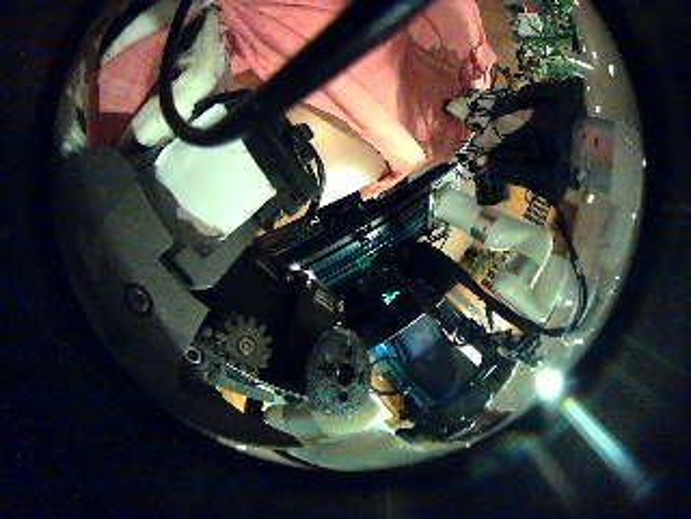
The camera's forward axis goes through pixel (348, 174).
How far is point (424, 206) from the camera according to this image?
1.305ft

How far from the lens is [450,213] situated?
0.363 m

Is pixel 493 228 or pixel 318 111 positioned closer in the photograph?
pixel 318 111

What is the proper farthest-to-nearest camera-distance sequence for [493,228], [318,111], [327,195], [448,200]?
[448,200] → [493,228] → [327,195] → [318,111]

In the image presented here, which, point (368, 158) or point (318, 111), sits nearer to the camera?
point (318, 111)

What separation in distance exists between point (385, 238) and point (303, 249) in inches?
7.52

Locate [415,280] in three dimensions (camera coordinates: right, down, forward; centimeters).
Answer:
(15.0, 23.3, 30.7)

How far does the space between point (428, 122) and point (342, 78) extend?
150 millimetres

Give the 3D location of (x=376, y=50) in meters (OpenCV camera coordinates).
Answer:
(0.032, -0.138, 0.152)

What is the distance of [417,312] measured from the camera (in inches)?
10.81

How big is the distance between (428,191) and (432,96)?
0.789ft

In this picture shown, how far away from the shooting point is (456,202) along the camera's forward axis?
0.354m

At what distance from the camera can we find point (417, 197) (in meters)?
0.376

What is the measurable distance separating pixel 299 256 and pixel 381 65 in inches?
13.17

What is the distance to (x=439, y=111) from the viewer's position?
9.05 inches

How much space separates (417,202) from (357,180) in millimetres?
237

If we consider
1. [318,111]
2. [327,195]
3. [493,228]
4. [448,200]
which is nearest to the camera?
[318,111]

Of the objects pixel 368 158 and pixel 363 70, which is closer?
pixel 363 70

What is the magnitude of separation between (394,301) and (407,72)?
0.493 metres

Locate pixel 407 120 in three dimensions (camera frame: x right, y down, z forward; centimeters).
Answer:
(8.0, -7.5, 20.7)

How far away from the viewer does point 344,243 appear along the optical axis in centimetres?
31.6

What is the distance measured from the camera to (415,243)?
0.443 metres

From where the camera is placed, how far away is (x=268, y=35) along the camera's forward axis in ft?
0.320
